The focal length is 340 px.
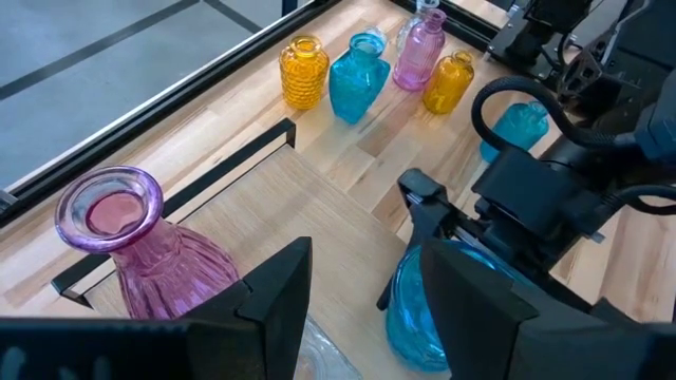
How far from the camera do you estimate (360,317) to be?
254 mm

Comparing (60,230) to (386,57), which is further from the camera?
(386,57)

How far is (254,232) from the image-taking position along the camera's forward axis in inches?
10.80

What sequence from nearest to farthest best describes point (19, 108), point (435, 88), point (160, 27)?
point (435, 88) < point (19, 108) < point (160, 27)

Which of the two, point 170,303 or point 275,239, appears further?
point 275,239

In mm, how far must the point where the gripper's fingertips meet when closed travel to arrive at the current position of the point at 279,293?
48

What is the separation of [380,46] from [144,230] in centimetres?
40.8

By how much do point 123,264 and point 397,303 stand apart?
16.2 cm

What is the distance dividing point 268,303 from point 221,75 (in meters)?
0.554

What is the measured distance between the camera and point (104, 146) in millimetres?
437

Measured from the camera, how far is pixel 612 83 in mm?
240

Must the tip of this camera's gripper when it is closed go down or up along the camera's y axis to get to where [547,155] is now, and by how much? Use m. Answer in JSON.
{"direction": "up", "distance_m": 0.046}

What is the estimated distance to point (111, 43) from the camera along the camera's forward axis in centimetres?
172.0

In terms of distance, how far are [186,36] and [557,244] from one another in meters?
2.083

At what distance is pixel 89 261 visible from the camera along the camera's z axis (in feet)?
0.708

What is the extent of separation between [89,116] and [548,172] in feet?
5.931

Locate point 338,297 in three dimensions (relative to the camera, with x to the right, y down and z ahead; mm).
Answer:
(-1, 79, 259)

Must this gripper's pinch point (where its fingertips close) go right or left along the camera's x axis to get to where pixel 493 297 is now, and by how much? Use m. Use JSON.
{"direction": "right", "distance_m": 0.021}

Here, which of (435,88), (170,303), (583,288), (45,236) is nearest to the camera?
(170,303)

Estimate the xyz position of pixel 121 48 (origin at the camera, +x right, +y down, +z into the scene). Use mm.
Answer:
(-1108, -735, 1719)

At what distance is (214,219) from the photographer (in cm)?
27.5

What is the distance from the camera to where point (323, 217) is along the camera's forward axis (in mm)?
290

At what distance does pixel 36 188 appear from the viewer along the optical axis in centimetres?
39.7

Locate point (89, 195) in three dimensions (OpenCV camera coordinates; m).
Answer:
(-0.091, 0.001, 0.123)

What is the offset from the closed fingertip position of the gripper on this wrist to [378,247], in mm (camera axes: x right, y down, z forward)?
(22, 27, 175)

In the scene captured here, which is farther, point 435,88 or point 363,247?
point 435,88

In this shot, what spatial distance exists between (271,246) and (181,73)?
1719 millimetres
